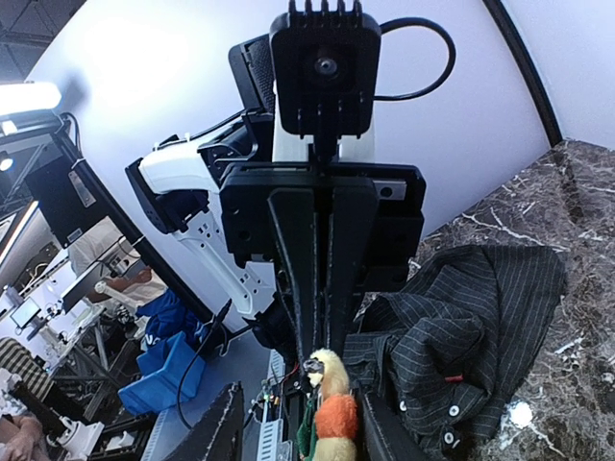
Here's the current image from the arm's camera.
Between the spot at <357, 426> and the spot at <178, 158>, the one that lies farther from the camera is the spot at <178, 158>.
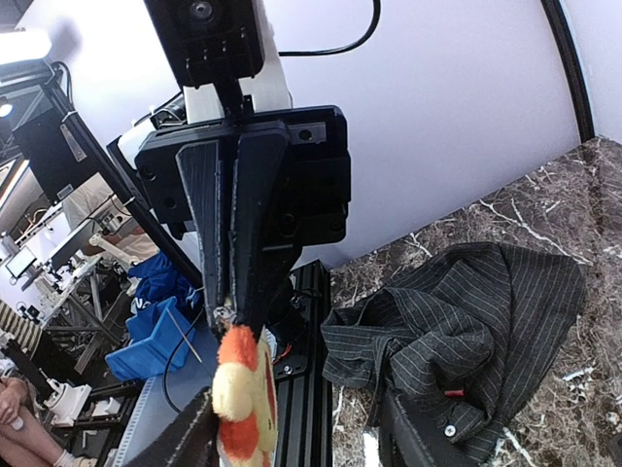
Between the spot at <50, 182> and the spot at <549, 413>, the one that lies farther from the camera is the spot at <50, 182>.
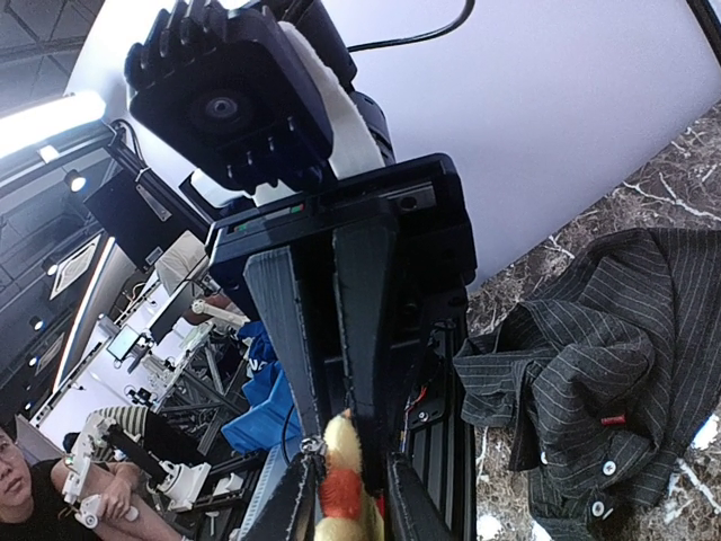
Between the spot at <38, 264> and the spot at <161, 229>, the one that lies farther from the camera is the spot at <38, 264>.
